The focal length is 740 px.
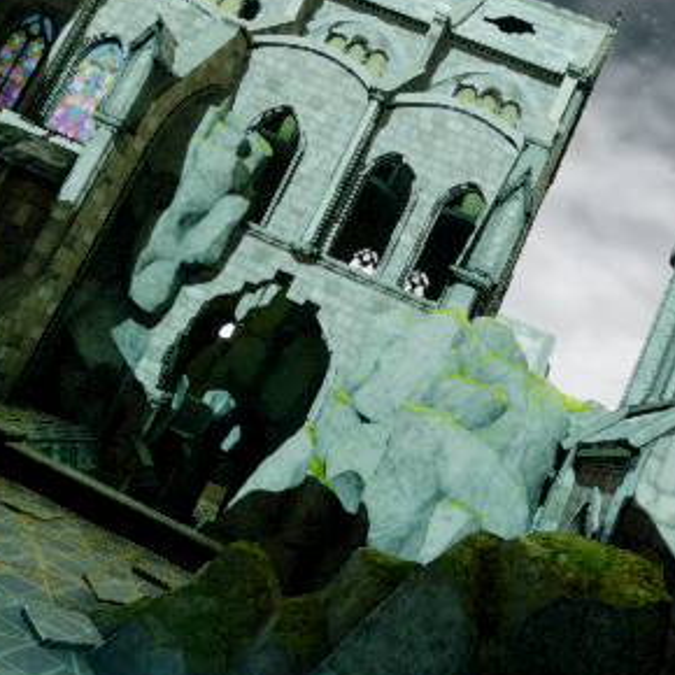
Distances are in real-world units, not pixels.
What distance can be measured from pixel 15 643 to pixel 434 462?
347 inches

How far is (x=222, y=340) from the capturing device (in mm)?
40259

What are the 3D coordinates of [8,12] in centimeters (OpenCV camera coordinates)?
(-1243, -1249, 2933)

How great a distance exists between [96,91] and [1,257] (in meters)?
26.6

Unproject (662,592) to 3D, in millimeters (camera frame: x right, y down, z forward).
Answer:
(3769, 2927, 8404)

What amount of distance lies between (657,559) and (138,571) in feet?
35.6

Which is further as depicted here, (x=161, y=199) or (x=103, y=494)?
(x=161, y=199)

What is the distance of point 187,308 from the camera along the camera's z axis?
26.3m

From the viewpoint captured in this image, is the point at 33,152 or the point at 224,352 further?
the point at 224,352

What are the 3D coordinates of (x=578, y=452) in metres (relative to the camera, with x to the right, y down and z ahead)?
(5.61, 2.63, 16.86)

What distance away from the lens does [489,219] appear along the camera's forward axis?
2048 centimetres

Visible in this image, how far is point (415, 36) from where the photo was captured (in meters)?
30.5

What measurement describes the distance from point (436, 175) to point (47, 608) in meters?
18.6

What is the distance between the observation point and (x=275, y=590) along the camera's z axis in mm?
11605

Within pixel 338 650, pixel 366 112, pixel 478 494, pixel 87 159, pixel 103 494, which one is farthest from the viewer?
pixel 366 112

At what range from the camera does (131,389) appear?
85.9 feet

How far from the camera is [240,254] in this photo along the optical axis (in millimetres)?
26316

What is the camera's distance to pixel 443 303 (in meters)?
20.3

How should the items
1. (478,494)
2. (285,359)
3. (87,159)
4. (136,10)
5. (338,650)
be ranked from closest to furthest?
(338,650), (478,494), (87,159), (136,10), (285,359)

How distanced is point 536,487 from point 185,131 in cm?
1685

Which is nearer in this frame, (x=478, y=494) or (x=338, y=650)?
(x=338, y=650)

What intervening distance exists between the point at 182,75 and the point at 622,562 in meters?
21.2

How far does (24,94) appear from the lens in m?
28.3
